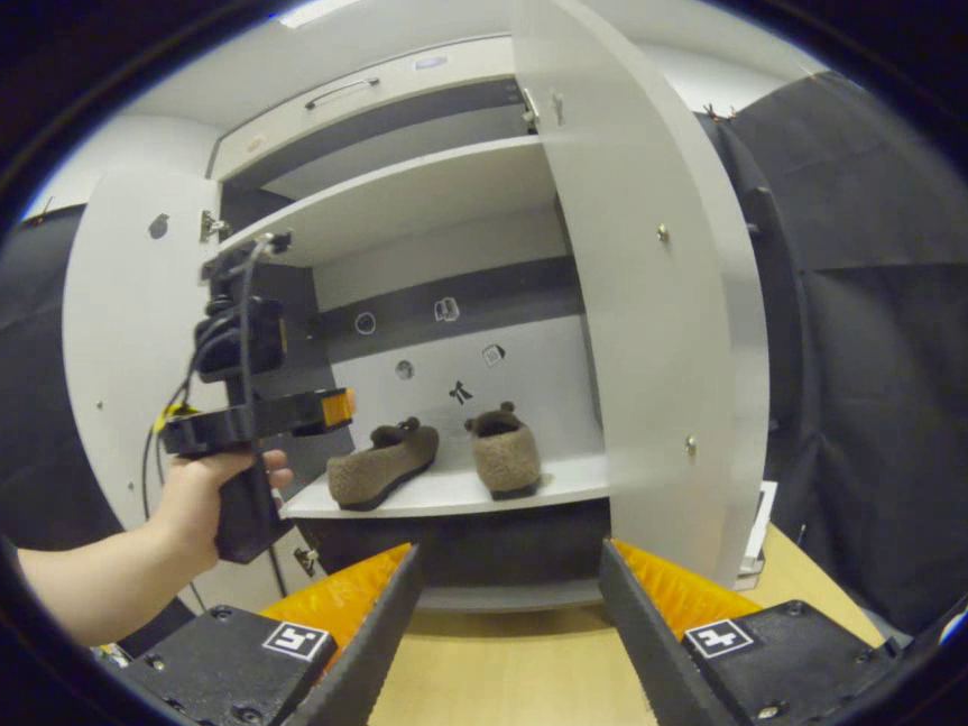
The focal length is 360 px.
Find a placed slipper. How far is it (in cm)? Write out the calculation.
Position in the image: (505, 446)
Edge pixels: (475, 459), (535, 443)
Apparent span = sqrt((535 - 475)^2 + (459 - 443)^2) = 62 px
True span ≈ 6.7 cm
Depth = focal length * true span / apparent span = 360 * 6.7 / 62 = 38.9 cm
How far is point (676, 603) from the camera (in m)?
0.09
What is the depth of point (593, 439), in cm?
54.7
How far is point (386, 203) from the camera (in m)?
0.42
